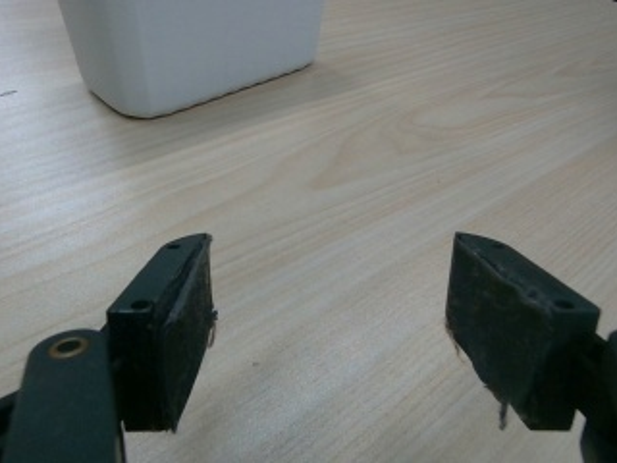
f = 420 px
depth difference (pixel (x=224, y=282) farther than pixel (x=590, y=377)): 84 millimetres
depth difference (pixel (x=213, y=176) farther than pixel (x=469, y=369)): 55 millimetres
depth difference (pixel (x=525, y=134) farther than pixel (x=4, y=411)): 191 millimetres
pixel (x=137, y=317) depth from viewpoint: 66 millimetres
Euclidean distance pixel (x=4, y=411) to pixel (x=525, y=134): 270 millimetres
